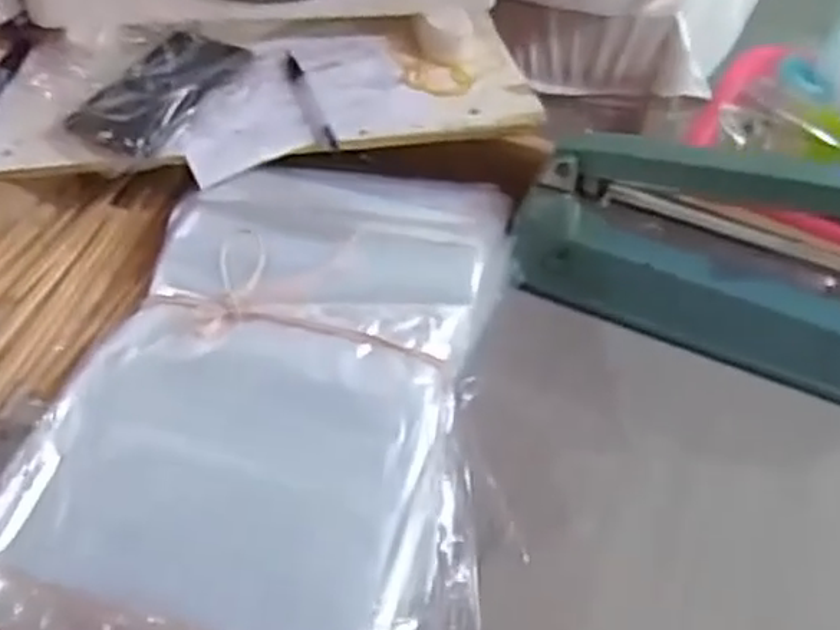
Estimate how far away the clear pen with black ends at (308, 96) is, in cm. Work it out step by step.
Opposite edges: (284, 53), (332, 151)
Real size ≈ 8.9 cm
Size in pixels = √((332 − 284)² + (151 − 53)²) = 109 px
Focal length ≈ 880 px
Distance from the camera = focal length × real size ÷ size in pixels = 880 × 8.9 ÷ 109 = 71.9 cm
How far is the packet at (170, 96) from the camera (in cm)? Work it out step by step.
Opposite edges: (99, 149), (227, 42)
Real size ≈ 13.0 cm
Size in pixels = √((227 − 99)² + (149 − 42)²) = 167 px
Distance from the camera = focal length × real size ÷ size in pixels = 880 × 13.0 ÷ 167 = 68.5 cm
